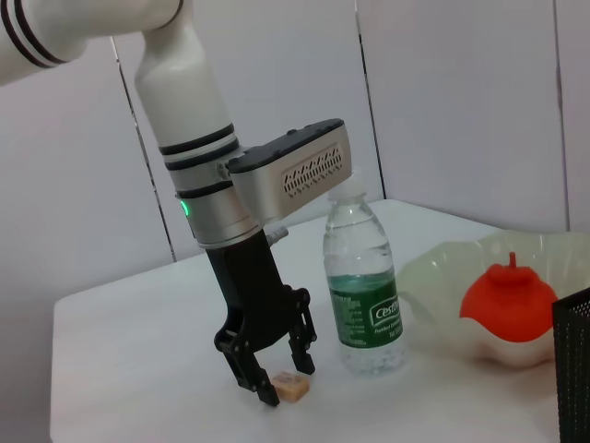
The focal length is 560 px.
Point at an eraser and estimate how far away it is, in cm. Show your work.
Pixel: (291, 388)
Opposite edges: (288, 401), (292, 373)
Apparent span = sqrt((292 - 288)^2 + (401 - 373)^2) = 28 px
Actual span: about 2.6 cm
Depth = focal length * actual span / apparent span = 560 * 2.6 / 28 = 52.0 cm
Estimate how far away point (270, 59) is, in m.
0.924
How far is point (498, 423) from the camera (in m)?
0.409
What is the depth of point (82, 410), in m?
0.533
